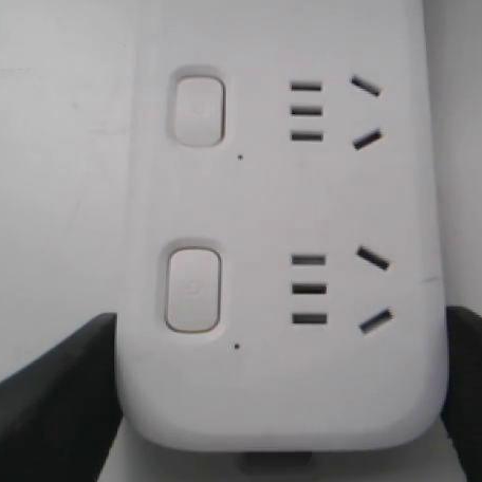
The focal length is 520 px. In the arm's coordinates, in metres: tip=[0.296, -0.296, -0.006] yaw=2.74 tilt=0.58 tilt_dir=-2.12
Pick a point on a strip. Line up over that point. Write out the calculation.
Strip: pixel (278, 392)
Spot straight below the gripper: (283, 368)
Error right in the image ≈ -0.004 m
Error up in the image ≈ -0.004 m
Image right, in the arm's axes = (cos(yaw), sin(yaw)) = (cos(2.74), sin(2.74)) = (-0.920, 0.391)
Image up, in the arm's axes = (-sin(yaw), cos(yaw)) = (-0.391, -0.920)
Move = error right × image right + error up × image up = -0.004 × (-0.920, 0.391) + (-0.004) × (-0.391, -0.920) = (0.005, 0.002) m
Goal = tip + move = (0.296, -0.296) + (0.005, 0.002) = (0.301, -0.294) m
Length of the move = √(0.005² + 0.002²) = 0.005 m
Lined up before the move (within 0.02 m)? 0.005 < 0.02, so yes
